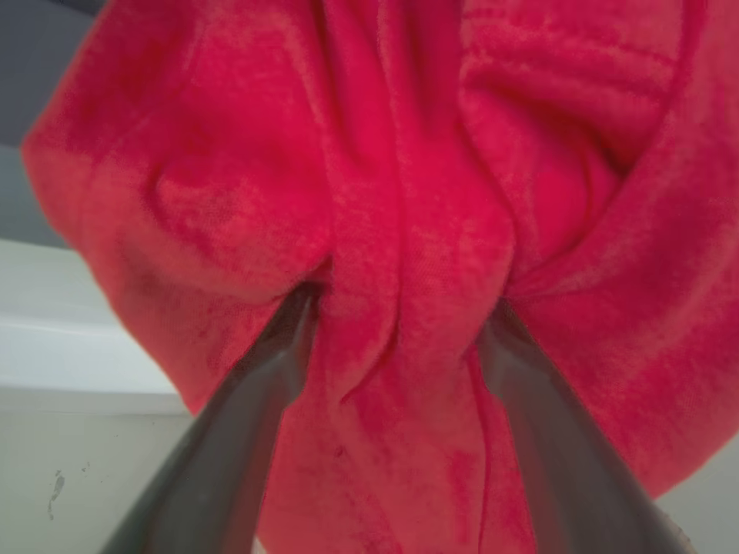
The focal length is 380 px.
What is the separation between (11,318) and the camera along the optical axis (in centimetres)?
13.6

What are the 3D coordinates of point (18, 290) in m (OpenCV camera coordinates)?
(-0.112, 0.004, 0.127)

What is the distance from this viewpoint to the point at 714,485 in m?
0.337

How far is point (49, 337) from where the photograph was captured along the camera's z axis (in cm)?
14.4

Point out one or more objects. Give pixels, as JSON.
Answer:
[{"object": "clothes", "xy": [412, 231]}]

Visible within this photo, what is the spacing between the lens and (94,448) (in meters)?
0.393

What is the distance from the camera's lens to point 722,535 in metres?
0.319

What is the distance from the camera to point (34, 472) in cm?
38.8

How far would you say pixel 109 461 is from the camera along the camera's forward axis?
1.272ft

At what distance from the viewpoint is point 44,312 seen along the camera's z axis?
0.135 metres
